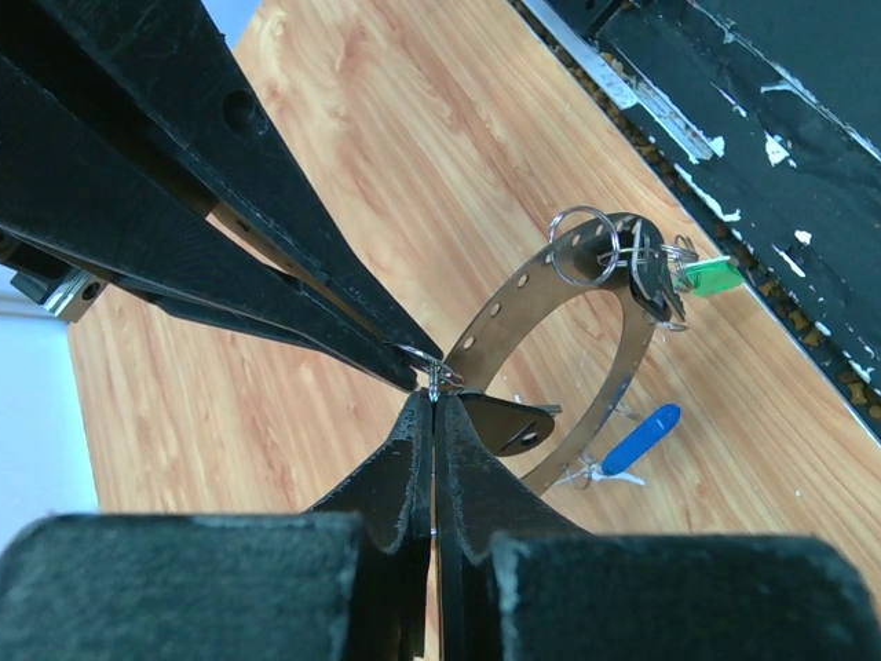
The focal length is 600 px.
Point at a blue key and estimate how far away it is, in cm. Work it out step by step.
Pixel: (660, 423)
Edges: (602, 473), (679, 406)
Span in the image = sqrt((679 - 602)^2 + (473 - 406)^2) = 102 px
Real span ≈ 5.4 cm
Depth = focal length * real span / span in the image = 600 * 5.4 / 102 = 31.8 cm
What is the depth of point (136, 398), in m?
0.672
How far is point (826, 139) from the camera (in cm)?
26.7
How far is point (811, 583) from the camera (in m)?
0.032
